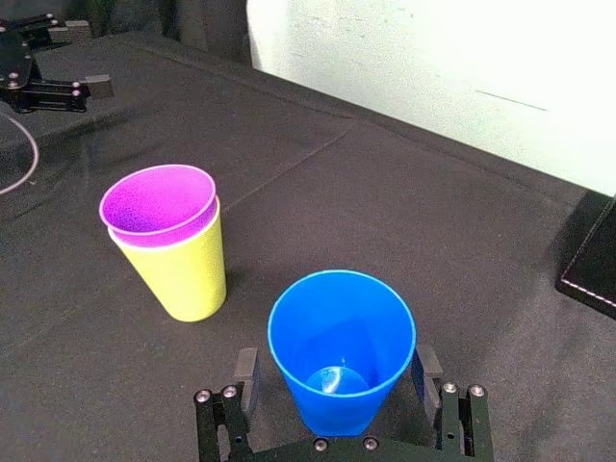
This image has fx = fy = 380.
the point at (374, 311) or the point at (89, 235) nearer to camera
In the comparison between the point at (374, 311) and the point at (89, 235), the closer to the camera is the point at (374, 311).

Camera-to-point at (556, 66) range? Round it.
The image puts the point at (556, 66) at a depth of 55 centimetres.

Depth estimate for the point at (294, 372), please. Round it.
Seen from the camera, the point at (294, 372) lies at a depth of 20 centimetres.

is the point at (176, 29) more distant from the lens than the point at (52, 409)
yes

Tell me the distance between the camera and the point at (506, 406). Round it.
From the lens, the point at (506, 406) is about 22 centimetres away.

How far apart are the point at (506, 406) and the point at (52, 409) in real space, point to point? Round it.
Measured point to point, the point at (506, 406) and the point at (52, 409) are 27 centimetres apart.

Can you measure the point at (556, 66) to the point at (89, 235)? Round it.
As the crow flies, the point at (556, 66) to the point at (89, 235) is 64 centimetres.

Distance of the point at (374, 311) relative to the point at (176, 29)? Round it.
Taking depth into account, the point at (176, 29) and the point at (374, 311) are 85 centimetres apart.

